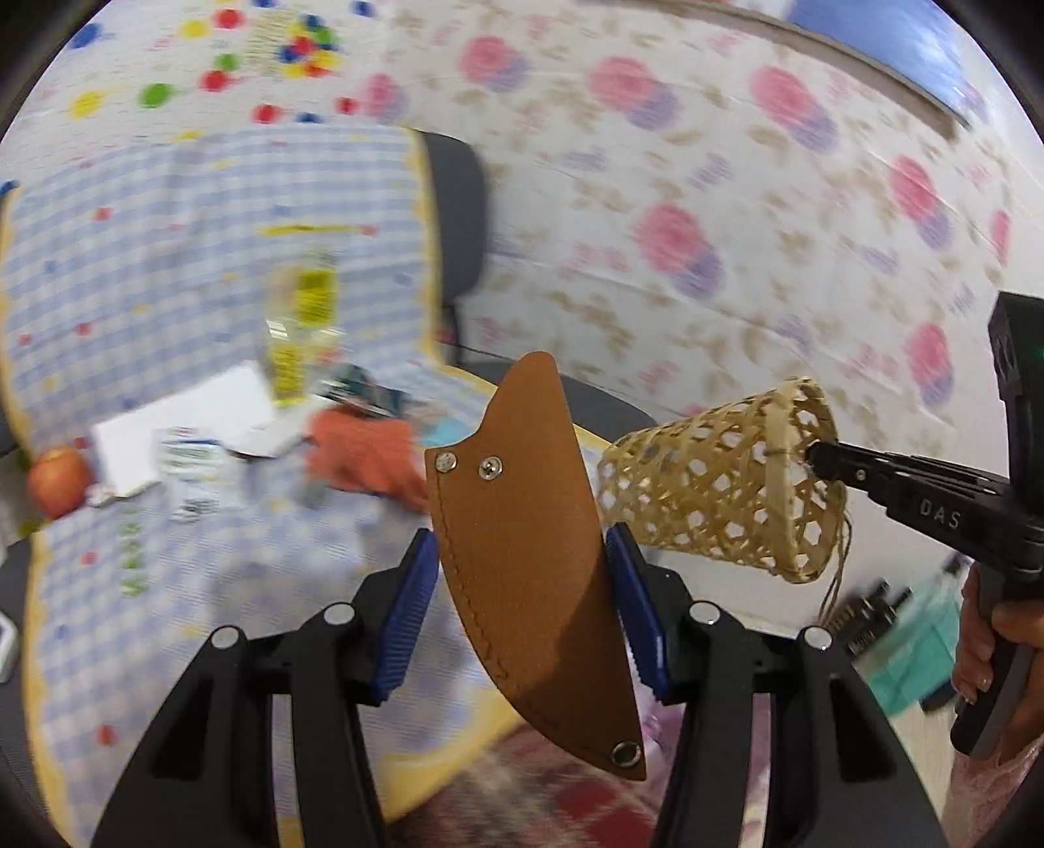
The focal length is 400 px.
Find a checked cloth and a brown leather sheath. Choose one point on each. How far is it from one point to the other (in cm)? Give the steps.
Checked cloth: at (196, 588), depth ≈ 18.0 cm
Brown leather sheath: at (529, 554), depth ≈ 11.5 cm
Gap across the image ≈ 21.8 cm
Depth gap = 18.0 - 11.5 = 6.5 cm
Total distance = √(gap across the image² + depth gap²) = √(21.8² + 6.5²) = 22.7 cm
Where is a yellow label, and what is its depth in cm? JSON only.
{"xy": [316, 297], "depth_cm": 40.2}
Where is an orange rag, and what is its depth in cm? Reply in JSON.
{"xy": [366, 456], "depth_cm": 28.5}
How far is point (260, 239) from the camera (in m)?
0.33
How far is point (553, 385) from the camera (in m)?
0.14
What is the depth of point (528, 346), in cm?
70.5
